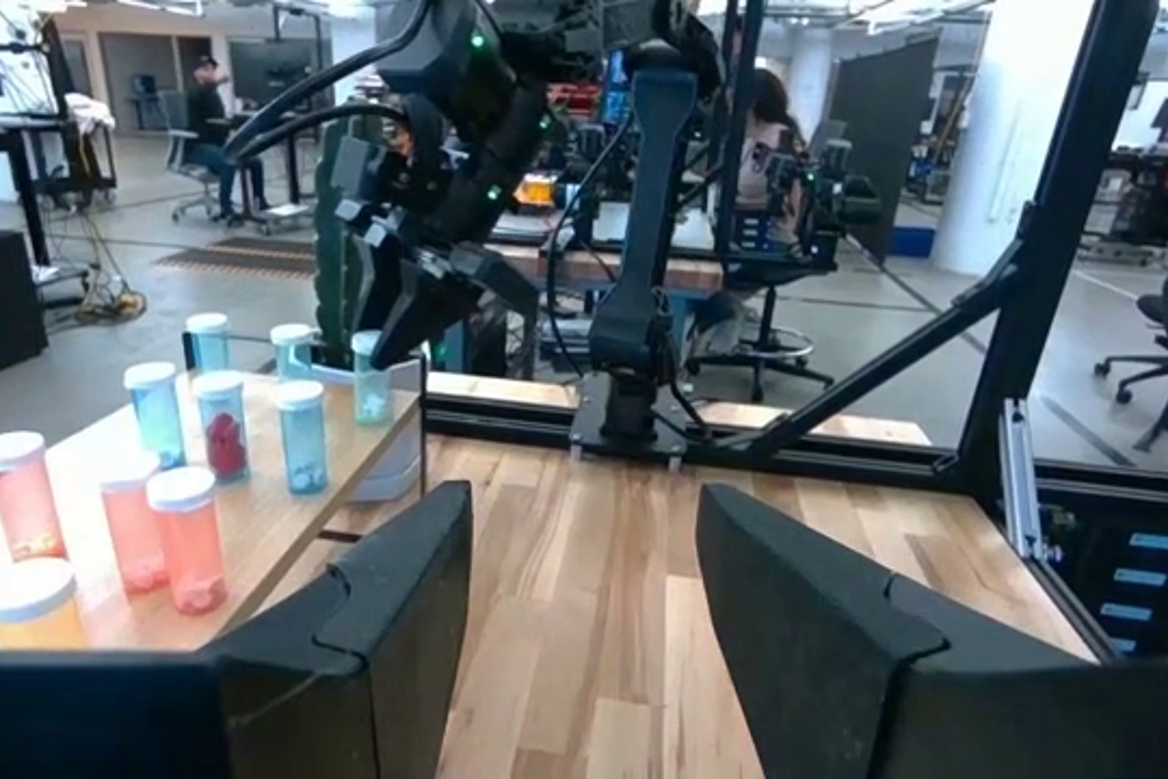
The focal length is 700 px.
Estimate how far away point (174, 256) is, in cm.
480.0
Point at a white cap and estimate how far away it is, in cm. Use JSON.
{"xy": [27, 587], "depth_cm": 22.6}
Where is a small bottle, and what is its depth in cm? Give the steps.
Pixel: (180, 487)
Edge pixels: (179, 468), (194, 612)
Span in the image = √((194 − 179)² + (612 − 468)²) = 145 px
Real span ≈ 6.4 cm
Depth = focal length × real span / span in the image = 700 × 6.4 / 145 = 30.9 cm
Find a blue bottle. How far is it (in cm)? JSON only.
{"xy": [148, 379], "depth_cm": 39.8}
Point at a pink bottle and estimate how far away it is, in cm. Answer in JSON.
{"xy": [133, 526], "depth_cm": 30.8}
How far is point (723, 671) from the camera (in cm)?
48.2
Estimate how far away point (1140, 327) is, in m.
4.248
